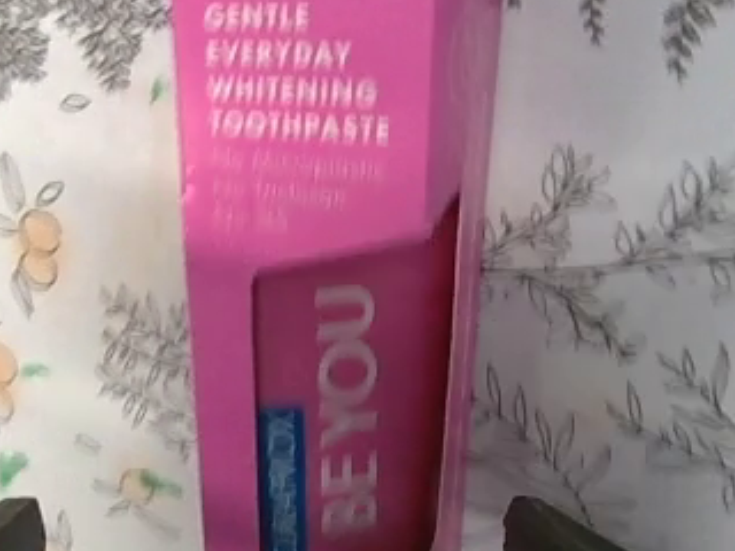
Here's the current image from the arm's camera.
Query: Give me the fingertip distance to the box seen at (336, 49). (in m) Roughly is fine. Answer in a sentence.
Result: It measures 0.07 meters.
